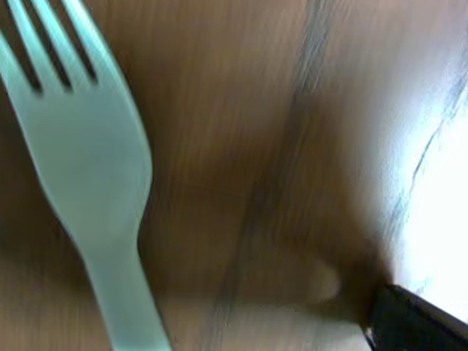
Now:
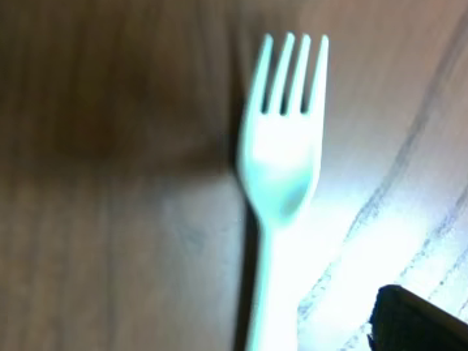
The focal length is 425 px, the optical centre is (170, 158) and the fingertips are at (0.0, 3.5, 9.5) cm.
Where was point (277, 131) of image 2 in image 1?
[64, 114]
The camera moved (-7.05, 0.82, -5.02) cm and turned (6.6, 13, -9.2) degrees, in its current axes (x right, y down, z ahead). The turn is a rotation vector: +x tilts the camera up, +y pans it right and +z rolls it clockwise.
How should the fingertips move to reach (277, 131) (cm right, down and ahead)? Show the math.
Match in image 1: (64, 114)
Lens distortion: small
Corrected for the turn = (64, 114) rotated by (-6.6, -13, 9.2) degrees = (-40, 136)
Parallax in x = -40 − 277 = -317 px
Pixels from centre = -40 − 170 = -210 px
Depth = (focal length × move right − pixels from centre × move ahead) ÷ parallax = (425 × (-7.05) − (-210) × (-5.02)) ÷ (-317) = (-2996.25 − 1054.2) ÷ (-317) = -4050.45 ÷ (-317) = 12.8 cm
Right of the camera = (x − centre x) × depth ÷ focal length = (277 − 170) × 12.8 ÷ 425 = 3.2 cm
Down from the camera = (y − centre y) × depth ÷ focal length = (131 − 158) × 12.8 ÷ 425 = -0.8 cm
From the fingertips = (right, down, depth) − fingertips = (3.2, -0.8, 12.8) − (0.0, 3.5, 9.5) = (3.2, -4.3, 3.3) cm
Between the fingers? no
